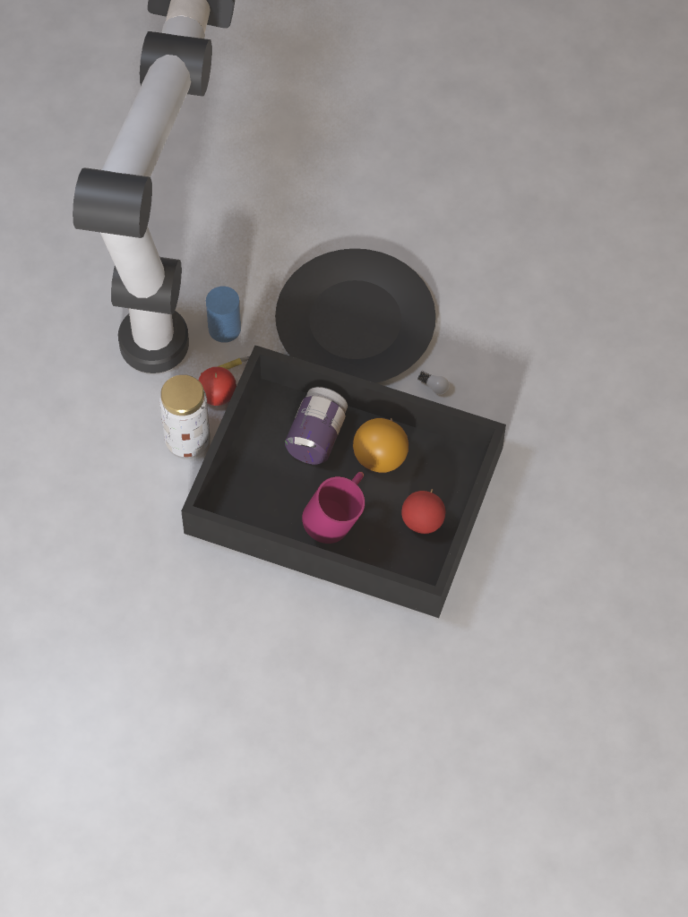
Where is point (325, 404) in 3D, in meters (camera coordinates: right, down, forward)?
(-0.027, -0.081, 3.463)

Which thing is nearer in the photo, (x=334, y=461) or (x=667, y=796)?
(x=667, y=796)

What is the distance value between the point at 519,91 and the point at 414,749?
117.2cm

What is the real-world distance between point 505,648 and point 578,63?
1.07m

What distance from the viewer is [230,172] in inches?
147.53

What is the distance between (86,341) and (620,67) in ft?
3.32

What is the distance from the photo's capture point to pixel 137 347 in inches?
139.77

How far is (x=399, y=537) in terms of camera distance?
11.270 feet

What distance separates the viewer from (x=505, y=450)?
3.51m

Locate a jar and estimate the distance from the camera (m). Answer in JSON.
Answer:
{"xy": [184, 415], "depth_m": 3.391}

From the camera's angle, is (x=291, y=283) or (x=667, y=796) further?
(x=291, y=283)

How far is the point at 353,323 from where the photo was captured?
3609mm

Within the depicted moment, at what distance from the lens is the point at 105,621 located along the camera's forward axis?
3.37 m

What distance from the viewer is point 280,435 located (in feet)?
11.53

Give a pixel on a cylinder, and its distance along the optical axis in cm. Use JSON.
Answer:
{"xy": [223, 314], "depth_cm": 352.3}

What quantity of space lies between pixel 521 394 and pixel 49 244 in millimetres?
789

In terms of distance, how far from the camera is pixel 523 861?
3.20m

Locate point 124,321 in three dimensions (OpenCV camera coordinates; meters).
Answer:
(-0.339, -0.212, 3.572)
